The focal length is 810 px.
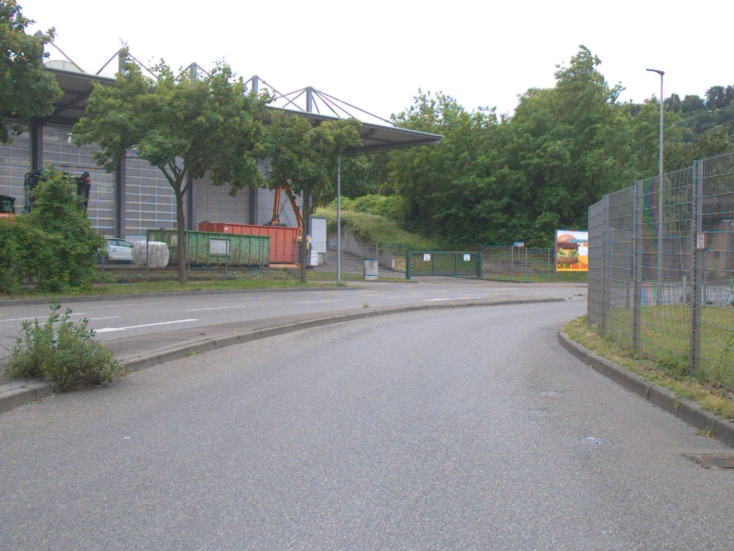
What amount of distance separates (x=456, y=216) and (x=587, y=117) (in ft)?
42.5

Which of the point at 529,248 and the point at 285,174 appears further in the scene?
the point at 529,248

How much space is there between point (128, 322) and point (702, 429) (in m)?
14.1

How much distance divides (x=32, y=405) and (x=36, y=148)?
42.2 meters

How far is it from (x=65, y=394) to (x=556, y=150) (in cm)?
5402

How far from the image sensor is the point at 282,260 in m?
55.5

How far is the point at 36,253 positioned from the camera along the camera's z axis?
28.0m

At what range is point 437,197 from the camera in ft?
235

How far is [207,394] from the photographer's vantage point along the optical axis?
9.21 meters

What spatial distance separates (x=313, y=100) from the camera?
6098cm

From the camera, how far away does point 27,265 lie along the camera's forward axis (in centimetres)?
2758

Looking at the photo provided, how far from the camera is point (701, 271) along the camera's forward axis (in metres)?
9.50

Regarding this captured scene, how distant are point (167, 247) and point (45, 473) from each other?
117 ft

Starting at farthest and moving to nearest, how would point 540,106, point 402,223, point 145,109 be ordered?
1. point 402,223
2. point 540,106
3. point 145,109

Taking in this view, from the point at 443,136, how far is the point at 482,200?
598 centimetres

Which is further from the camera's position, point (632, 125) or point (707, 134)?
point (707, 134)

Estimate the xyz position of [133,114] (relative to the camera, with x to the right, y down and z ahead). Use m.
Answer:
(-9.03, -5.96, 32.13)

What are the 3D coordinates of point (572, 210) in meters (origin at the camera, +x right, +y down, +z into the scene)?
(15.92, -4.75, 62.09)

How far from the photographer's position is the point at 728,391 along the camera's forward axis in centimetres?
842

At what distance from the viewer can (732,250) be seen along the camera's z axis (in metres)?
8.60

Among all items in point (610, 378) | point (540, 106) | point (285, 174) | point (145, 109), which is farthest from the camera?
point (540, 106)

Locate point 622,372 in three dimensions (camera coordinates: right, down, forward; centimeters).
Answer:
(341, 124, 1069)

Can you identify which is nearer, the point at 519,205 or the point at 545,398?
the point at 545,398
